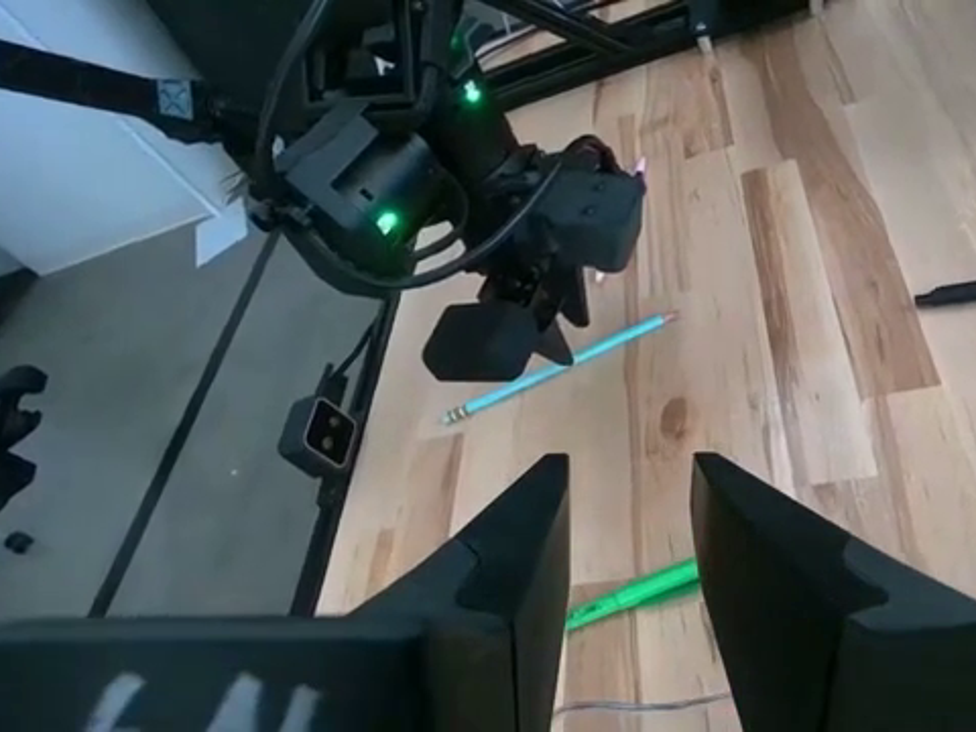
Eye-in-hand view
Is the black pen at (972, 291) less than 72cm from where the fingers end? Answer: Yes.
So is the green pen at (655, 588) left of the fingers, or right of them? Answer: Right, that's it.
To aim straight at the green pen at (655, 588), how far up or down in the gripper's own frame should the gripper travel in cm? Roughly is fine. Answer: Target offset 18cm down.
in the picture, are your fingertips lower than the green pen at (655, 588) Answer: No.
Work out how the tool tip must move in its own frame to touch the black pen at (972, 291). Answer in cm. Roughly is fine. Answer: Go 22cm right, 4cm down and 28cm forward.
